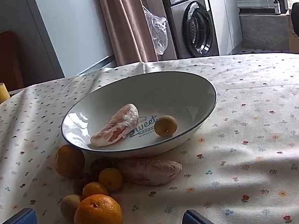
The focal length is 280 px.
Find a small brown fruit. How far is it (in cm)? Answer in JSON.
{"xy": [165, 125], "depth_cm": 32.9}
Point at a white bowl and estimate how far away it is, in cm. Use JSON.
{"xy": [197, 85], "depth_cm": 36.7}
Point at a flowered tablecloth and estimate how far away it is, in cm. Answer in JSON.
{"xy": [268, 138], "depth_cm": 28.0}
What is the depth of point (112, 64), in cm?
137.1
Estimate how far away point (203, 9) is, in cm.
184.1
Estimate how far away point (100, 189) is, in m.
0.271
